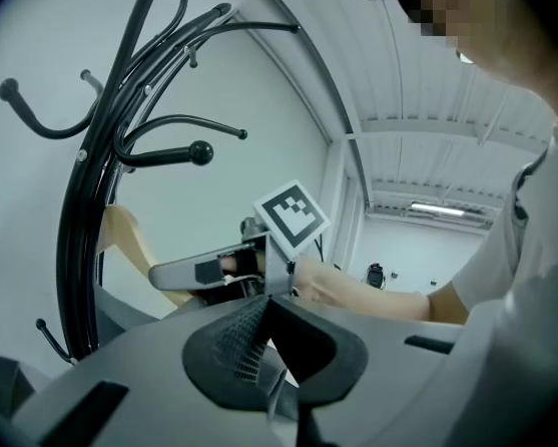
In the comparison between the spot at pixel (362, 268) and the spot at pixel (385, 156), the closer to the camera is the spot at pixel (385, 156).
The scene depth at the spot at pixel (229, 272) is 0.14 meters.
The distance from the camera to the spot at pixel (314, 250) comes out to 1.57 meters.
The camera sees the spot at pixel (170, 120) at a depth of 0.15 meters.
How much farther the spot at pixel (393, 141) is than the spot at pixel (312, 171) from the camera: 0.25 meters.
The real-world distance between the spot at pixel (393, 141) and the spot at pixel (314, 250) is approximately 1.85 meters.
